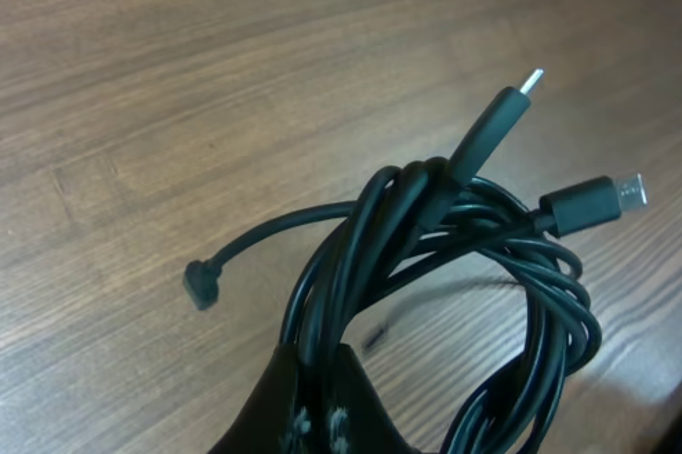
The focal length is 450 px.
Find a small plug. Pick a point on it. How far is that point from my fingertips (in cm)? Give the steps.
Where the fingertips would meet: at (313, 365), depth ≈ 9.5 cm
Small plug: at (202, 275), depth ≈ 31.4 cm
Forward = object depth - fingertip depth = 31.4 - 9.5 = 21.9 cm
Right of the fingertips ≈ -8.0 cm
Down from the fingertips ≈ 1.4 cm
Total distance = √(forward² + right² + down²) = √(21.9² + (-8.0)² + 1.4²) = 23.4 cm
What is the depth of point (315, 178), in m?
0.370
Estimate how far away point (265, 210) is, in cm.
34.9
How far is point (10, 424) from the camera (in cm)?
26.3
